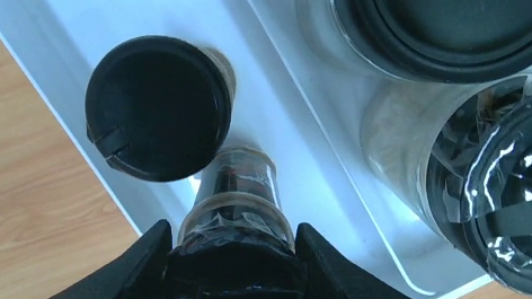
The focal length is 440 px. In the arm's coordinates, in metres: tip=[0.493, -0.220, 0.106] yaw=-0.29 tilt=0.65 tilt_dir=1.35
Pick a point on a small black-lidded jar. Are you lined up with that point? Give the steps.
Small black-lidded jar: pixel (233, 293)
Spot straight below the gripper: (234, 233)
Error right in the picture ≈ 0.002 m
Error up in the picture ≈ -0.003 m
Picture right, in the arm's axes = (cos(yaw), sin(yaw)) = (cos(-0.29), sin(-0.29)) = (0.958, -0.286)
Picture up, in the arm's axes = (-sin(yaw), cos(yaw)) = (0.286, 0.958)
Move = error right × picture right + error up × picture up = 0.002 × (0.958, -0.286) + (-0.003) × (0.286, 0.958) = (0.001, -0.003) m
Target = tip + move = (0.493, -0.220) + (0.001, -0.003) = (0.494, -0.223) m
Length of the move = √(0.001² + (-0.003)²) = 0.003 m
Lined up (within 0.02 m)? 0.003 < 0.02, so yes
